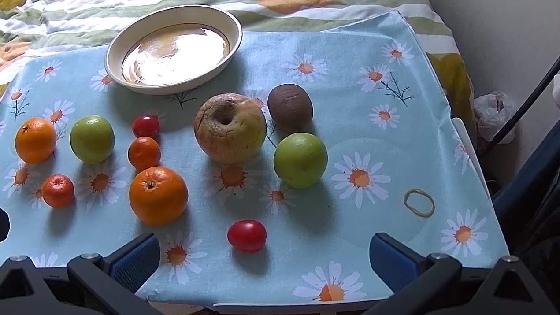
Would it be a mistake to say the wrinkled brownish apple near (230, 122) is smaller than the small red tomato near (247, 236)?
Yes.
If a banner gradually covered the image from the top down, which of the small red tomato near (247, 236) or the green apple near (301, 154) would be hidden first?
The green apple.
